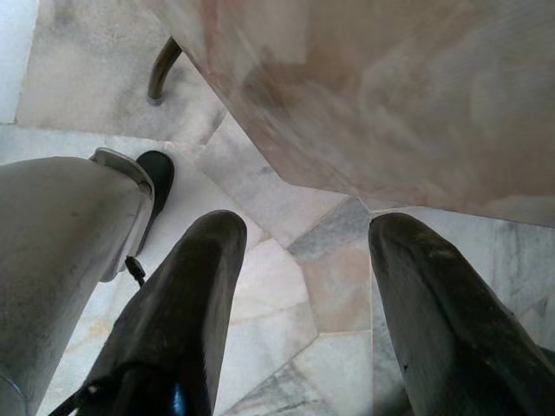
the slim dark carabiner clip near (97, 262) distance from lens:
Not in frame.
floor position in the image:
(278, 285)
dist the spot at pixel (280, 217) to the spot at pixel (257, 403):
39 cm.
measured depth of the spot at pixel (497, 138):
9 cm.
